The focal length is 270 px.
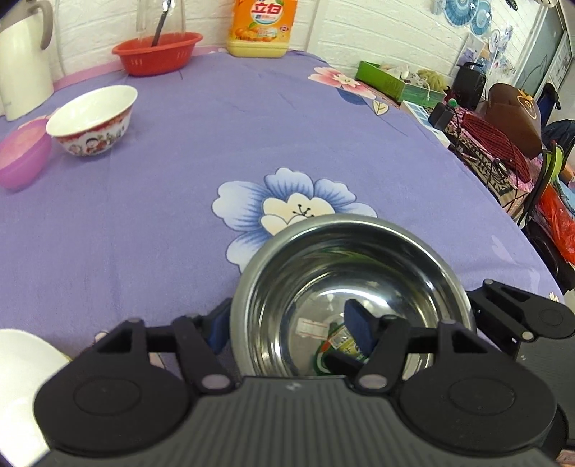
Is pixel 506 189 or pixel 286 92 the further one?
pixel 506 189

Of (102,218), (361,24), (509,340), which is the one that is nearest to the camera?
(509,340)

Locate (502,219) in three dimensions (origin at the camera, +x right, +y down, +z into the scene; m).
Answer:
(0.294, -0.027, 0.299)

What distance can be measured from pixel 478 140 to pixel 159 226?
963 millimetres

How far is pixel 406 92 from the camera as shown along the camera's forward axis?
67.2cm

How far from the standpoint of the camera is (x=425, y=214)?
258 millimetres

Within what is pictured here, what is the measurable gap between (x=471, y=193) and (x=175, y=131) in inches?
15.28

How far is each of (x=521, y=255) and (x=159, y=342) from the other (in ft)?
1.28

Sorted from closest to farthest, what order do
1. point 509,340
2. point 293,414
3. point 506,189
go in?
point 293,414, point 509,340, point 506,189

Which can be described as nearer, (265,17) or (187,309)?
(187,309)

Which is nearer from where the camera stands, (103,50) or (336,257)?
(336,257)

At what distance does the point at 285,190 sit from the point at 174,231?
4.03 inches

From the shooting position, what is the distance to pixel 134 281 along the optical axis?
155 millimetres

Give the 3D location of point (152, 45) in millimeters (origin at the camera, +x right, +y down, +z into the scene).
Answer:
(-268, -358, 344)

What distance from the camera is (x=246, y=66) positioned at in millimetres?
435

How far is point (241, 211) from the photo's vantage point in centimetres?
21.1

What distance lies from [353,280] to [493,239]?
23.1 cm

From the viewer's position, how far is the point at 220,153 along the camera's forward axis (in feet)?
0.82

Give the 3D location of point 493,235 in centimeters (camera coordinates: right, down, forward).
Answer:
(24.5, -0.4, 26.9)

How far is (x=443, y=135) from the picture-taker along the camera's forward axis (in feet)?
1.89

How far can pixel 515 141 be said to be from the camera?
862mm

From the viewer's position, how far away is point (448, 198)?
0.948 feet

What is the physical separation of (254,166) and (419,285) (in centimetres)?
18.0
